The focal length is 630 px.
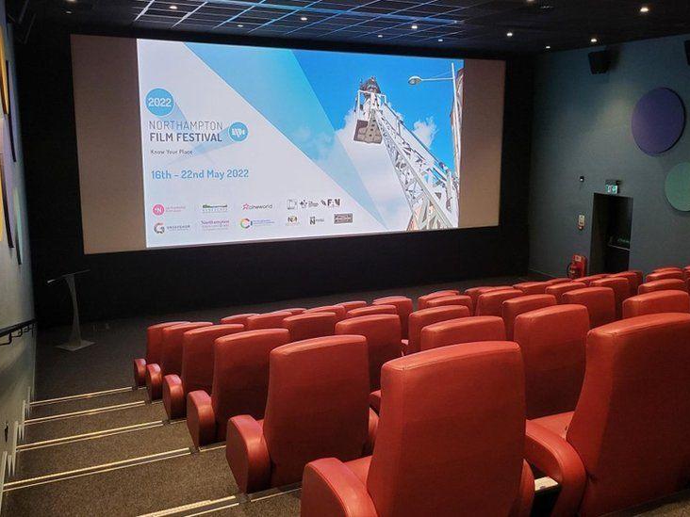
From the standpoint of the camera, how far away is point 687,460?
7.71ft

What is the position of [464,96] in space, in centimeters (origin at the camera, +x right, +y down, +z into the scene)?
(194, -264, 1023)

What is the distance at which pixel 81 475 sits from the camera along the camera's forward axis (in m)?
3.41

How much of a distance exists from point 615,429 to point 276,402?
127 cm

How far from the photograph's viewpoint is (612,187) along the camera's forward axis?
9496 mm

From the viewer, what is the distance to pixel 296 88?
896 cm

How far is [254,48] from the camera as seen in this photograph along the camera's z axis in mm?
8664

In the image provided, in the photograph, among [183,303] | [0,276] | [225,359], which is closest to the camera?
[225,359]

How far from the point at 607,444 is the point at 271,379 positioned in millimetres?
1268

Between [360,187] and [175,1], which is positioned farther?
[360,187]

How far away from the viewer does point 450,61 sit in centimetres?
1001

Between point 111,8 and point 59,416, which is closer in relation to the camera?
point 59,416

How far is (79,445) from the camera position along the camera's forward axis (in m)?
3.98

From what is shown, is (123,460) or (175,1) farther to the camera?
(175,1)

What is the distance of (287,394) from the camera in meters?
2.54

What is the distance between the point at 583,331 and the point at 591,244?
7.52 metres

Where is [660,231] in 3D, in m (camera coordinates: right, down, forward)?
(4.47, -0.39, 8.81)

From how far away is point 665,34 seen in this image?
8.28 metres

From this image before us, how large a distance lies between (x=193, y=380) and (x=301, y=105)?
5727mm

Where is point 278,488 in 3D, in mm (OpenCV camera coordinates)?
(-291, 1012, 2797)

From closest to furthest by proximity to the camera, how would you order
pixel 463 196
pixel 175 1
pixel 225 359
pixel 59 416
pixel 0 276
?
pixel 225 359 → pixel 0 276 → pixel 59 416 → pixel 175 1 → pixel 463 196

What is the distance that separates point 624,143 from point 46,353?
828 cm

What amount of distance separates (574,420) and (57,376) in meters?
5.68
